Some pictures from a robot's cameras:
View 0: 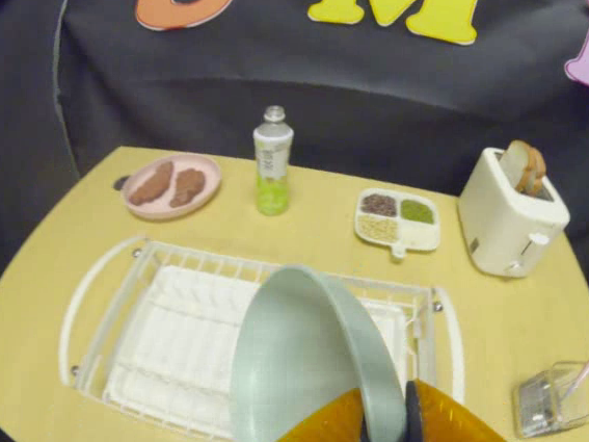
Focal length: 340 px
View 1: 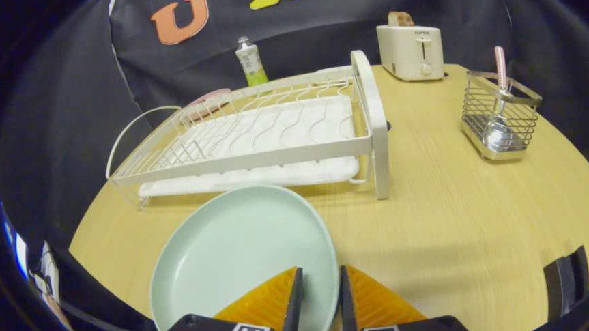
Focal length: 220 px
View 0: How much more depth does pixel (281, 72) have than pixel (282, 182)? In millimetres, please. 94 millimeters
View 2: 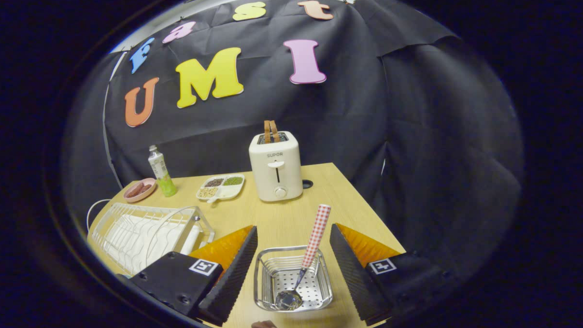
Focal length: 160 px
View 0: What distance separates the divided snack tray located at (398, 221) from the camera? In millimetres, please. 633 millimeters
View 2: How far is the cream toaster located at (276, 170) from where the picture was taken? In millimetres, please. 369 millimeters
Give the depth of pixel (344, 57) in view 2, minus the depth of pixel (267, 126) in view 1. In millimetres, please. 150 millimeters
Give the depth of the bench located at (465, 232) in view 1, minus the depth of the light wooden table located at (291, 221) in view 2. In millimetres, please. -194 millimeters
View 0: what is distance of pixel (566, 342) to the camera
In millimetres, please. 405 millimeters
